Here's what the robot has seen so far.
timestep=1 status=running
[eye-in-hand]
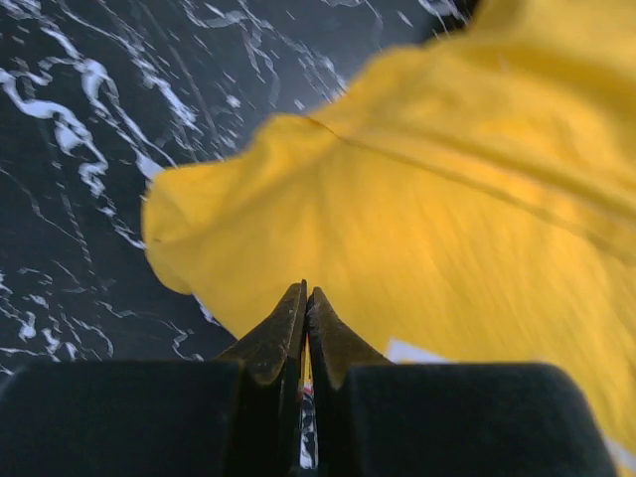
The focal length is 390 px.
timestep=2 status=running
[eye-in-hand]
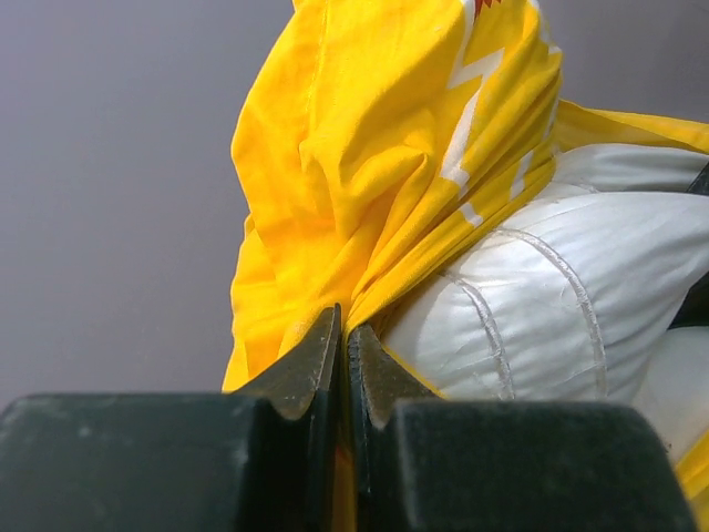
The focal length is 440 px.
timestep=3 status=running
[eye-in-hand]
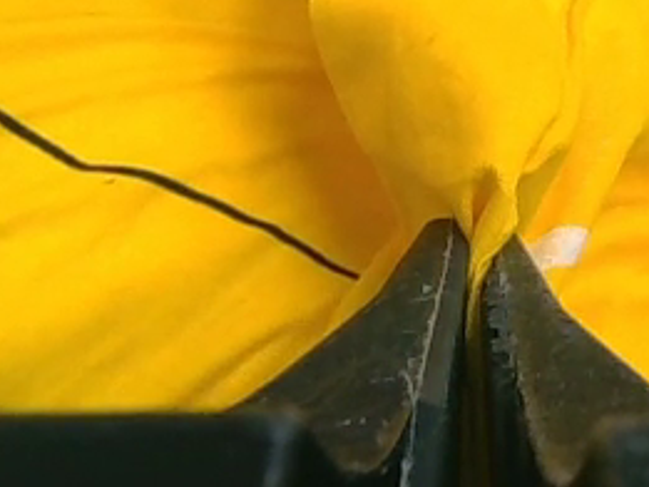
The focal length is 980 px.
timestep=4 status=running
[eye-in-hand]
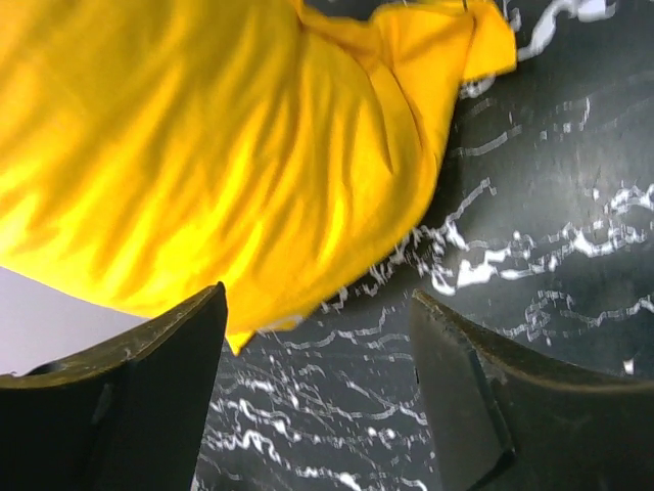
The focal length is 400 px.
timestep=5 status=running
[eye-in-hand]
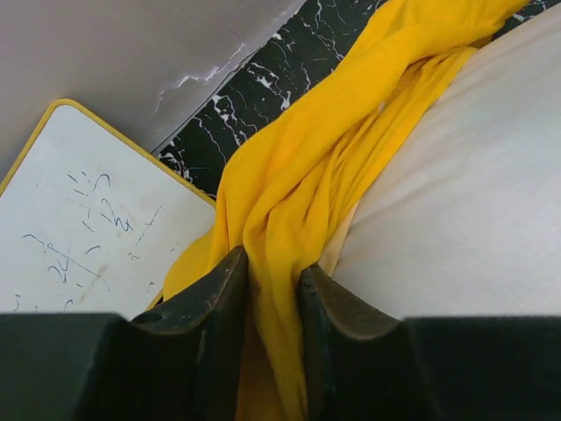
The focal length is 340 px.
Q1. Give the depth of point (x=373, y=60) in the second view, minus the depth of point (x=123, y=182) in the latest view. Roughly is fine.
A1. -219 millimeters.

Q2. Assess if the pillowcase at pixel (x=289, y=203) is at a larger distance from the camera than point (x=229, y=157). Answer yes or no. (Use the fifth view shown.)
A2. No.

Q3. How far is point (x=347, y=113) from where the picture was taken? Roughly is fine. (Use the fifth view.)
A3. 152 millimeters.

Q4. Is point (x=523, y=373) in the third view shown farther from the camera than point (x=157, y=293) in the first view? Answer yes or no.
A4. No.

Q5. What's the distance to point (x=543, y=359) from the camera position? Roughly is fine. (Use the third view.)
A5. 90 millimeters.

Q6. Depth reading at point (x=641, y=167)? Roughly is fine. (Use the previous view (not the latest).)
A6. 221 millimeters.

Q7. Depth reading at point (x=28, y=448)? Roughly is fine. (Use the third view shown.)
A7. 36 millimeters.

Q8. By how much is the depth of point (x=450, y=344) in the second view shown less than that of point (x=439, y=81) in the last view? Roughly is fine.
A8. 25 millimeters.

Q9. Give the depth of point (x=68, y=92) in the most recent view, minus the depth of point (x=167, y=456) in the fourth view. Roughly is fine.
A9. 250 millimeters.

